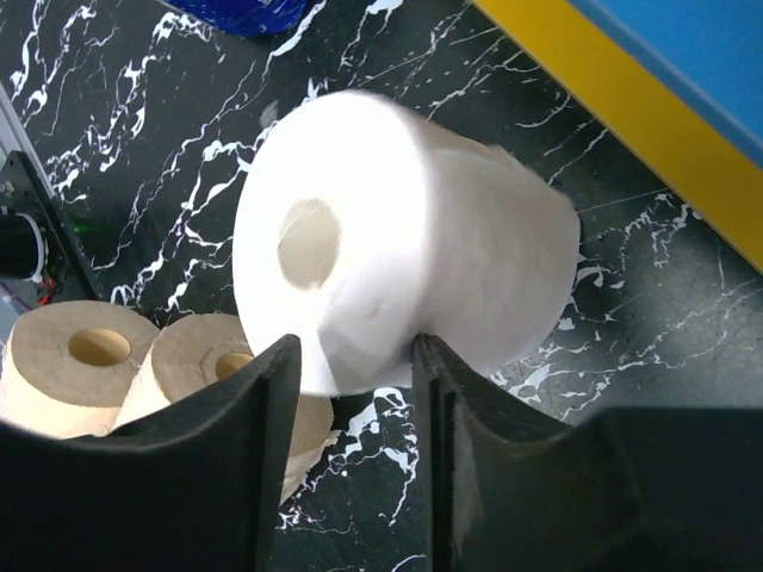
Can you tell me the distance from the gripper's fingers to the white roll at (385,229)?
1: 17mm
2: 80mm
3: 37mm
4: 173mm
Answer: 3
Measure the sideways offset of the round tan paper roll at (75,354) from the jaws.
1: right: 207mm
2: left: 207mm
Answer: 2
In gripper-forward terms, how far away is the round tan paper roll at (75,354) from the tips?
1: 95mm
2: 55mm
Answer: 1
